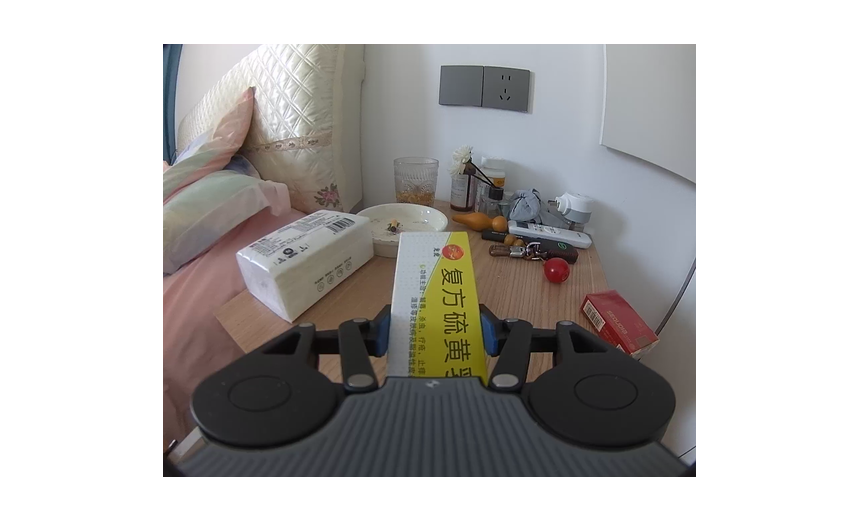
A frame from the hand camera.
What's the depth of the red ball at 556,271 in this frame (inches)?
10.5
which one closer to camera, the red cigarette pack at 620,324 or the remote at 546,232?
red cigarette pack
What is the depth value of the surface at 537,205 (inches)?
14.8
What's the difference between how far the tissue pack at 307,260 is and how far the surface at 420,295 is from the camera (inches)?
3.0
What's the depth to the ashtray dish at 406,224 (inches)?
15.1
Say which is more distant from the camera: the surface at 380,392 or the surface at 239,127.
surface at 239,127
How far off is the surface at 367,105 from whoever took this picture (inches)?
19.3
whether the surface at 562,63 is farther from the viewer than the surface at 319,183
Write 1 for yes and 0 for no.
0
